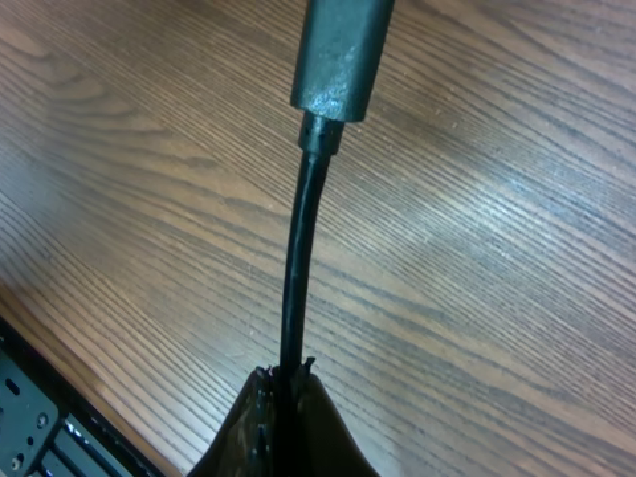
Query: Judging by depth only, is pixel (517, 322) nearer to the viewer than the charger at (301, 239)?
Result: No.
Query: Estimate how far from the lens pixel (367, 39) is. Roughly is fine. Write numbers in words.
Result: Seven centimetres.
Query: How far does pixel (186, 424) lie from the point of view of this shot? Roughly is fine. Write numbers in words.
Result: Twenty-nine centimetres.
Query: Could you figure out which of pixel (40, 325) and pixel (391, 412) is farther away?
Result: Pixel (40, 325).
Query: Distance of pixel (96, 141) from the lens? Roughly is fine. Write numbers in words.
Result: Thirty-two centimetres.
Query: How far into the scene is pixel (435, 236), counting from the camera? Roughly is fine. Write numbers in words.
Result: Twenty-six centimetres.
